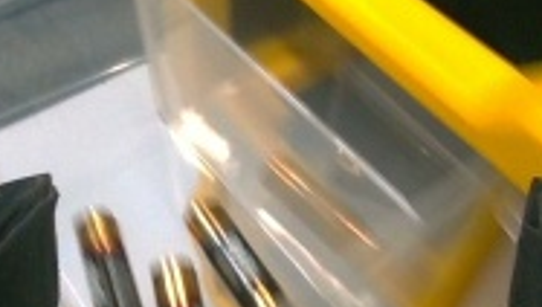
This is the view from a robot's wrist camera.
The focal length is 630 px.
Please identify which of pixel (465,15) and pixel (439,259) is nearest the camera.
pixel (465,15)
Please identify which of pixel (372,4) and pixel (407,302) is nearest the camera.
pixel (372,4)
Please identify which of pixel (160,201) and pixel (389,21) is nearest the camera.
pixel (389,21)
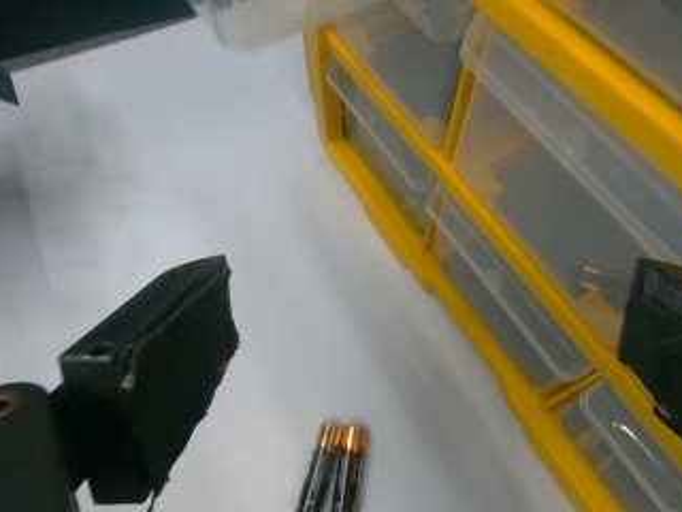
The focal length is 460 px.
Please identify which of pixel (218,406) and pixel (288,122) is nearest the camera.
pixel (218,406)
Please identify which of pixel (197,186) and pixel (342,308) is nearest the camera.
pixel (342,308)
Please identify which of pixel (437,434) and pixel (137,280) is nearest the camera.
pixel (437,434)
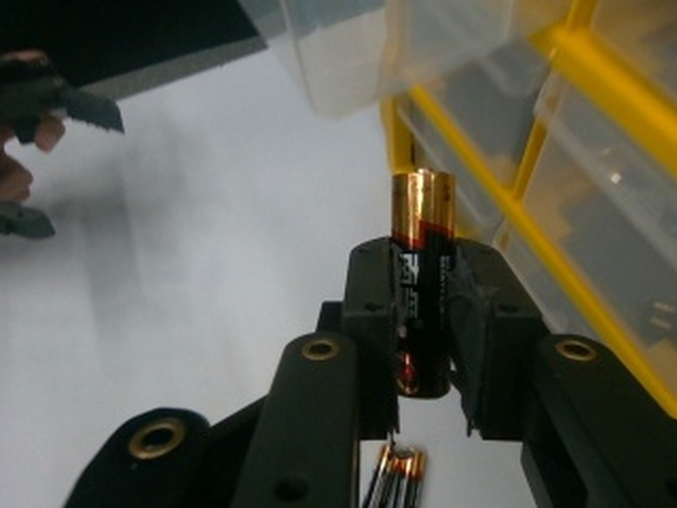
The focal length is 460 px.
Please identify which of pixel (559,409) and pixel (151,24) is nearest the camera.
pixel (559,409)
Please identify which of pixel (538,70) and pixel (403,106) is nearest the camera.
pixel (538,70)
